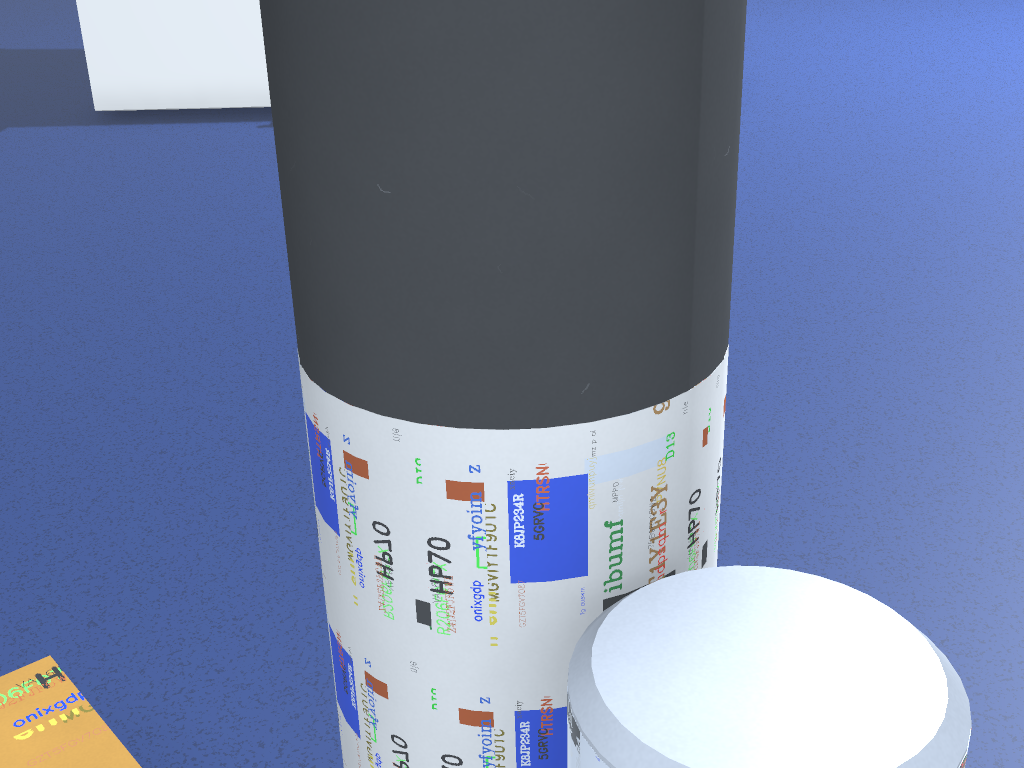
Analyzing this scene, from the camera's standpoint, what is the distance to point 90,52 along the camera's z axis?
3.810ft

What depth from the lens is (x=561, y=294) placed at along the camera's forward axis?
0.197 m

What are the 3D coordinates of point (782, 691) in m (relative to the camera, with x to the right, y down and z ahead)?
(0.044, 0.050, 0.192)

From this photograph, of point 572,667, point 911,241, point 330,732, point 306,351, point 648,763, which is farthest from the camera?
point 911,241

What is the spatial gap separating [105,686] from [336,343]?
8.95 inches

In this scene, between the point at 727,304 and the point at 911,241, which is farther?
the point at 911,241

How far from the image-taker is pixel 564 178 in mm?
189

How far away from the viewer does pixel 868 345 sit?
62.5cm

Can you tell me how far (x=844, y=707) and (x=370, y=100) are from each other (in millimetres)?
122

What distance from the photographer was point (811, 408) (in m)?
0.559

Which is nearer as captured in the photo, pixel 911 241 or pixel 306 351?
pixel 306 351

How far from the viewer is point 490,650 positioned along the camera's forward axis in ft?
0.743

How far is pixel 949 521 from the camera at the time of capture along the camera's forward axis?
46.6 cm

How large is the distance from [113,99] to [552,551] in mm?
1090

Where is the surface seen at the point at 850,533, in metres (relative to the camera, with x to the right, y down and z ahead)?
(0.131, 0.058, 0.460)

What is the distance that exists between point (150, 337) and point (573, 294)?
511mm

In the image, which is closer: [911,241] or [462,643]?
[462,643]

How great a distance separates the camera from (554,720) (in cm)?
23.4

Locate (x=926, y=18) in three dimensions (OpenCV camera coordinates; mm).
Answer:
(580, -511, 1663)

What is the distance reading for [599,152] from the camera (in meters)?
0.189

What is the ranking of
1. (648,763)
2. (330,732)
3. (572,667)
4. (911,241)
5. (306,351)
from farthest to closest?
(911,241)
(330,732)
(306,351)
(572,667)
(648,763)

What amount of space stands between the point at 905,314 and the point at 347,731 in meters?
0.488

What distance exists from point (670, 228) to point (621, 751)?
0.085 metres
